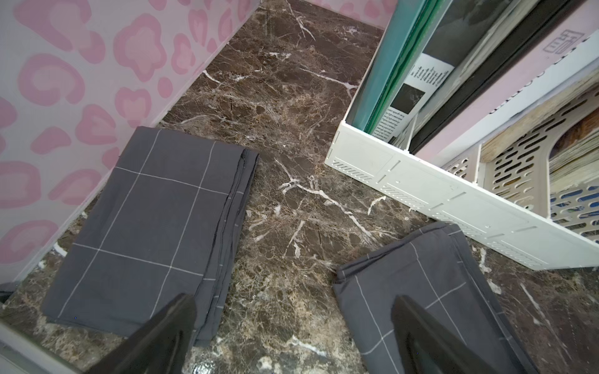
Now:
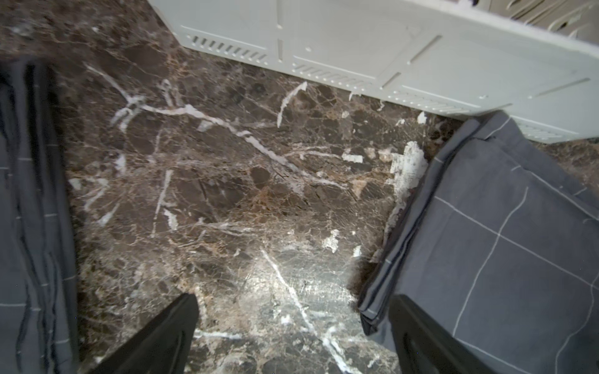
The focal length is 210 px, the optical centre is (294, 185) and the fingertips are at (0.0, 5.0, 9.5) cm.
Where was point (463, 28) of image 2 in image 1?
[476, 192]
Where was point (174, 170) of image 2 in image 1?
[305, 222]
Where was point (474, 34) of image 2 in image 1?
[480, 195]
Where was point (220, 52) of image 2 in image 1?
[344, 171]
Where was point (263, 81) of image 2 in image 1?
[362, 189]
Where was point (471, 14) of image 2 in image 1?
[479, 188]
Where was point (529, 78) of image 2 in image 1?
[509, 220]
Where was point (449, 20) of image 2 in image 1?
[469, 187]
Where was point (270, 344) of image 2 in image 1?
[346, 370]
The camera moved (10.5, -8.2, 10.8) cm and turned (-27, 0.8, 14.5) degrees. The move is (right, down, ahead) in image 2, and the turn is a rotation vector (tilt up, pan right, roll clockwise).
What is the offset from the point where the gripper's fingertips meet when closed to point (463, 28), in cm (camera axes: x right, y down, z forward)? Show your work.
Same point in image 1: (476, 192)
Lens distortion: small, but non-square pixels can throw off triangulation
Estimated depth: about 10.1 cm
Right of the camera: about 8.2 cm
Down from the camera: about -7.1 cm
From the fingertips = (right, down, depth) - fingertips = (8.2, -7.1, 10.1) - (0.0, 5.0, 9.5) = (8.2, -12.1, 0.6) cm
If I closed now, would that point be between the fingertips? no
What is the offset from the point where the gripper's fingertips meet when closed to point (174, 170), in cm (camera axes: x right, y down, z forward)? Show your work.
Same point in image 1: (305, 222)
Lens distortion: small
Corrected for the turn = (305, 222) rotated by (27, -0.8, -14.5) degrees = (299, 118)
Disparity in x = 299 - 174 = 125 px
Pixels from centre = 299 - 294 = 5 px
Depth = (focal length * move right - pixels from centre * move ahead) / disparity = (210 * 10.5 - 5 * 10.8) / 125 = (2205 - 54) / 125 = 2151 / 125 = 17.2 cm
Right of the camera = (x - centre x) * depth / focal length = (174 - 294) * 17.2 / 210 = -9.8 cm
Down from the camera = (y - centre y) * depth / focal length = (170 - 185) * 17.2 / 210 = -1.2 cm
From the fingertips = (right, down, depth) - fingertips = (-9.8, -1.2, 17.2) - (0.0, 5.0, 9.5) = (-9.8, -6.2, 7.7) cm
If I closed now, would that point be between the fingertips? no
